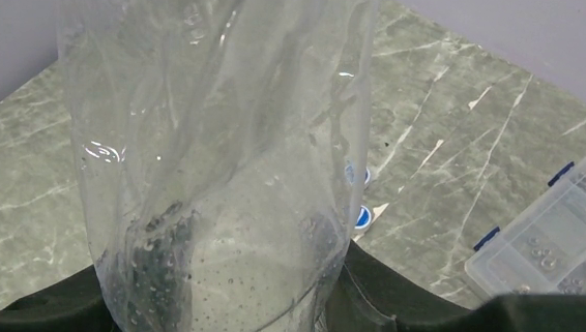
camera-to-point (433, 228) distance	511 mm.
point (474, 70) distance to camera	612 mm.
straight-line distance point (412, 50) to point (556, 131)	208 mm.
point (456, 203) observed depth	524 mm.
